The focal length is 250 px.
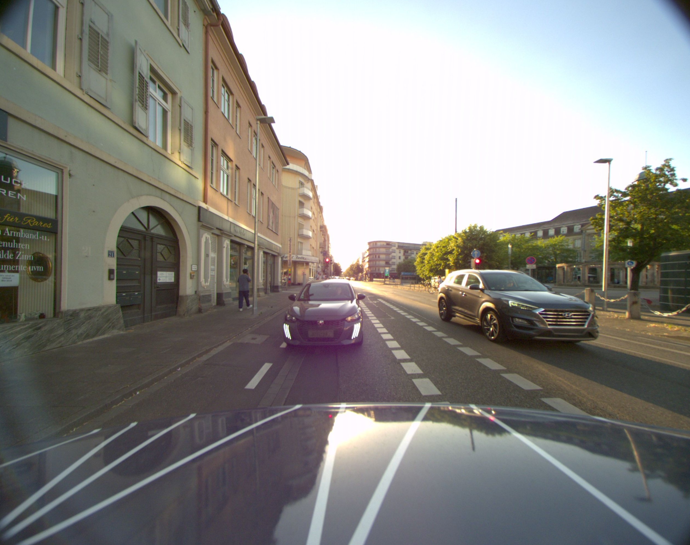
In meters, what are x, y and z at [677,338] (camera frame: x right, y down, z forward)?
(9.45, 1.88, 7.10)

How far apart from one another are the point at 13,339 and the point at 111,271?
2.09 m

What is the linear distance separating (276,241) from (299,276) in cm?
2051

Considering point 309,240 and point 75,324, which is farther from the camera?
point 309,240

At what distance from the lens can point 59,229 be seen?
180 inches

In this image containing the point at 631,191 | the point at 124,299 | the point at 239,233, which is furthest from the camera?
the point at 631,191

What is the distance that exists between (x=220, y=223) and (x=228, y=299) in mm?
3354

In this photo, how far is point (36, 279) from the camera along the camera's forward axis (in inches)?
168

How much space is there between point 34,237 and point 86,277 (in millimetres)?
1079

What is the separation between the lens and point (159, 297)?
24.6 feet

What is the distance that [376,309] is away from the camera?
12161 millimetres

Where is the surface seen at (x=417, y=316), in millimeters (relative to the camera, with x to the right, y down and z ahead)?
(2896, 1741, 9905)

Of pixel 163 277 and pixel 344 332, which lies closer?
pixel 344 332

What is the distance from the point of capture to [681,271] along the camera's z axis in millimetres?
10822

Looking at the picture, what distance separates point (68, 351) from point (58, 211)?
2.59 meters

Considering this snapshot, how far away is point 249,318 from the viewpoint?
9023 millimetres

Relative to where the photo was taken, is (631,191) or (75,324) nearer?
(75,324)

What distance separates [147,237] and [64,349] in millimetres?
3399

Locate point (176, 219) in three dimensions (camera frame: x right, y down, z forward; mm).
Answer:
(-5260, -1644, 7858)

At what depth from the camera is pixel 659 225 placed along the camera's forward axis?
42.6 feet

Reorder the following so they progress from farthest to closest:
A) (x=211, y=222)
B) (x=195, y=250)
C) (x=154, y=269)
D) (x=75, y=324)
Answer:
1. (x=211, y=222)
2. (x=195, y=250)
3. (x=154, y=269)
4. (x=75, y=324)

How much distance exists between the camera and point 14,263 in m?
4.48

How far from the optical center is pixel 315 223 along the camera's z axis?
47.2 metres
